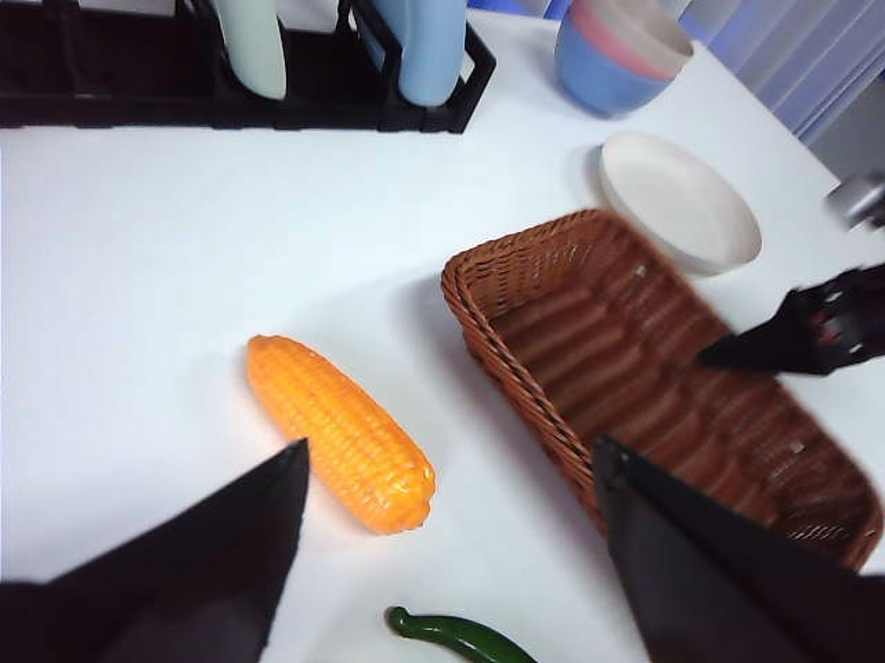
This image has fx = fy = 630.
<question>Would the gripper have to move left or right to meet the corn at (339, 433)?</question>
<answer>left</answer>
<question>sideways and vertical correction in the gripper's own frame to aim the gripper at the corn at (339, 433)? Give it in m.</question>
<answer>left: 0.059 and down: 0.092</answer>
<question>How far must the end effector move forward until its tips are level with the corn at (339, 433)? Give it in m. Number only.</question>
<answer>0.173</answer>
